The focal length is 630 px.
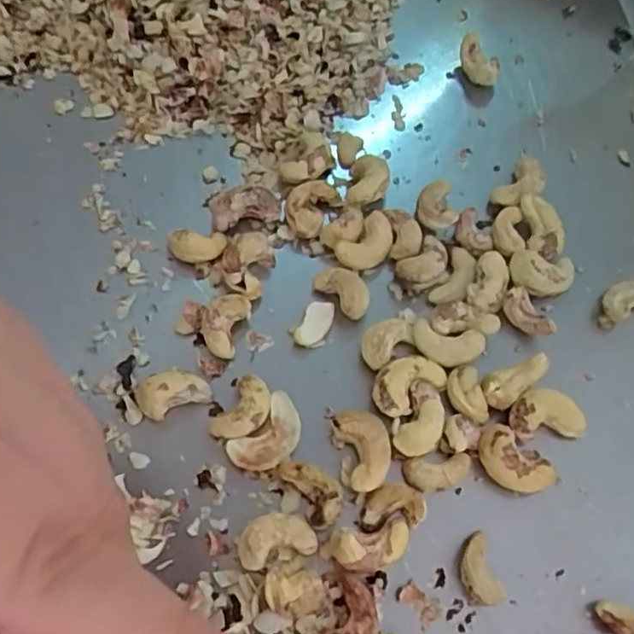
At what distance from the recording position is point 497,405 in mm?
217

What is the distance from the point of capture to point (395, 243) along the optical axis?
24.6 centimetres

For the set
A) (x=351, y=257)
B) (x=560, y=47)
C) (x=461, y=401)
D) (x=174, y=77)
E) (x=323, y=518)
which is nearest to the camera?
(x=323, y=518)

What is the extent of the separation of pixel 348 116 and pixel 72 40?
12.4 cm

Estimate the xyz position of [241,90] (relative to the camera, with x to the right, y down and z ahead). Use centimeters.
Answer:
(-3.2, -9.7, 27.1)

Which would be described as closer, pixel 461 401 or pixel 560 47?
pixel 461 401

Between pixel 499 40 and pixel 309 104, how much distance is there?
0.102m

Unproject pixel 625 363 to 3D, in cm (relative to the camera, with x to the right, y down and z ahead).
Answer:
(11.8, 1.8, 23.7)

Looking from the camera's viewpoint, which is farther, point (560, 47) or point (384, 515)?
point (560, 47)

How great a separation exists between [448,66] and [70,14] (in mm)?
169

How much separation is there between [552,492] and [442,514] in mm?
40

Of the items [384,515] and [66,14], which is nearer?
[384,515]

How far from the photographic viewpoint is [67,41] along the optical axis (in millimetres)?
279

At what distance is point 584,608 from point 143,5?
28.6 centimetres

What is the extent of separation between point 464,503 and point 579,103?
194 mm

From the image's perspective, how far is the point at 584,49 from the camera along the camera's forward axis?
30.7 centimetres

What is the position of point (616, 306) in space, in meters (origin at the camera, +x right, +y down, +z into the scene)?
(0.116, -0.004, 0.240)

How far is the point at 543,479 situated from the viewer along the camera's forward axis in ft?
0.682

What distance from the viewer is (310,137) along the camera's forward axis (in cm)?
26.0

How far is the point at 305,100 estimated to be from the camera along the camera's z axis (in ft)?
0.905

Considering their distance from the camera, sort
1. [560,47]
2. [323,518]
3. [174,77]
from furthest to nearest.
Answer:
[560,47] > [174,77] > [323,518]

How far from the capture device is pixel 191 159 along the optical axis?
0.265 metres

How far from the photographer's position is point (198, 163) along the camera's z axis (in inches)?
10.45
